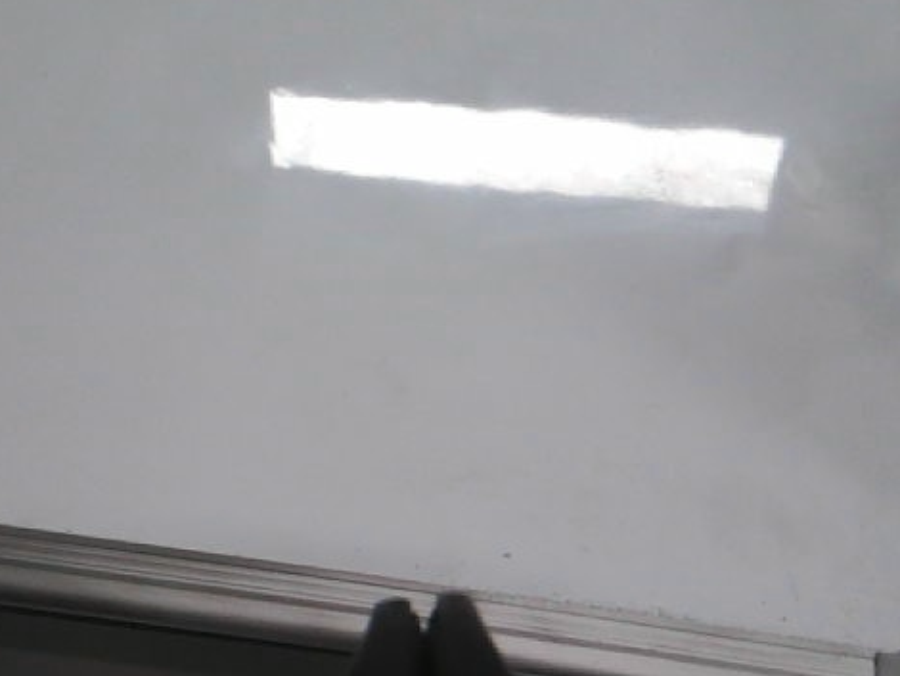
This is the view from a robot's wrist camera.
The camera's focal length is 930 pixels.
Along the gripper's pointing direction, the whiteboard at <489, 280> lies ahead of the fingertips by 18.8 cm.
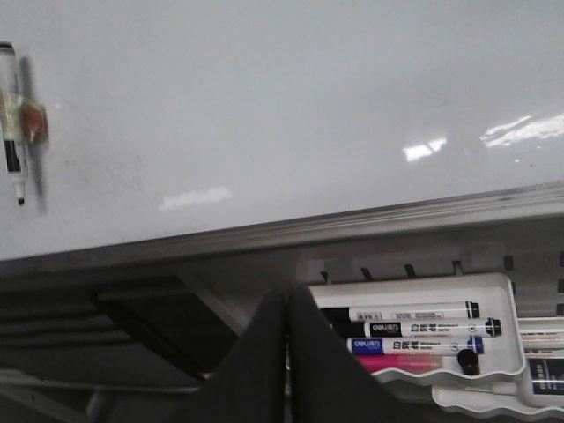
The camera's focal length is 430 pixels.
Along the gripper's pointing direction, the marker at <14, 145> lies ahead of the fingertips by 26.8 cm.
